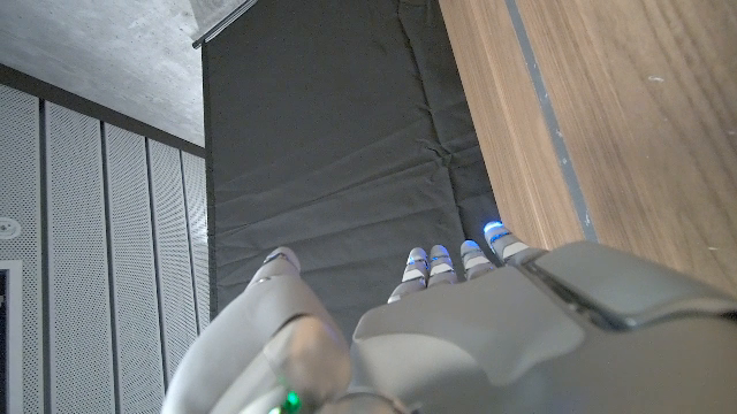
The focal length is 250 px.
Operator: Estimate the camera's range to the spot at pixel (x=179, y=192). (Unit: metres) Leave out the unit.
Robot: 1.487
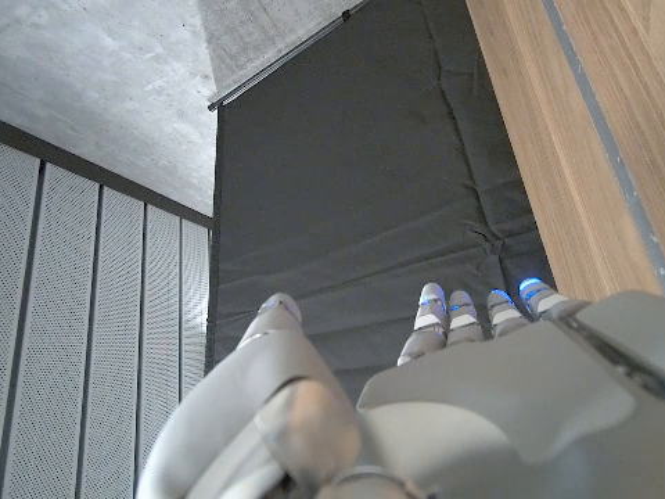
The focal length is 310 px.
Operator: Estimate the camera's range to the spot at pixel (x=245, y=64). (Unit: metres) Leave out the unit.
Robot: 1.113
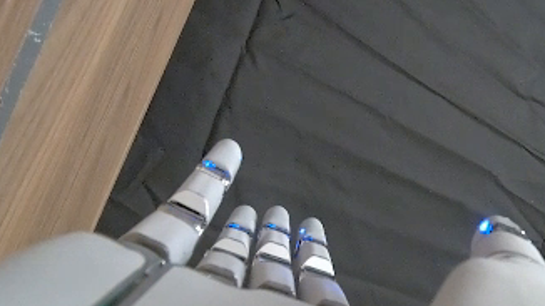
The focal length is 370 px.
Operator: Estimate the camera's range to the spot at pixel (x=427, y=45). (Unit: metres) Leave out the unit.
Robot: 0.698
